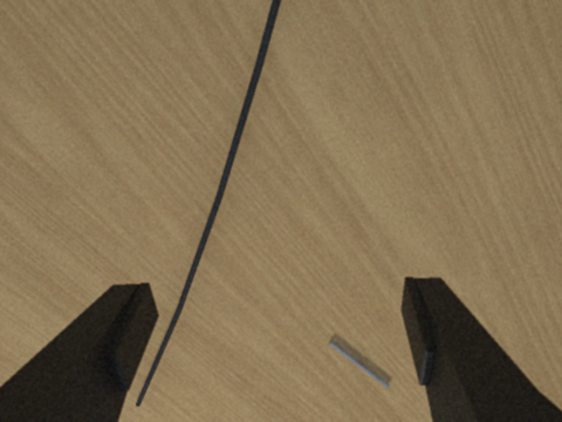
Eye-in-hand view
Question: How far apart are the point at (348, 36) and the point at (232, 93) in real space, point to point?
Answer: Around 5.6 centimeters

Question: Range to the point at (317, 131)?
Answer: Around 20.0 centimeters

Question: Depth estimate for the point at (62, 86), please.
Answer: Around 19.8 centimeters

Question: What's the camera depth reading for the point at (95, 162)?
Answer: Around 21.7 centimeters

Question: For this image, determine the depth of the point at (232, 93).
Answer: Around 19.4 centimeters

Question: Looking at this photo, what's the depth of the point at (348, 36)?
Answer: Around 17.8 centimeters

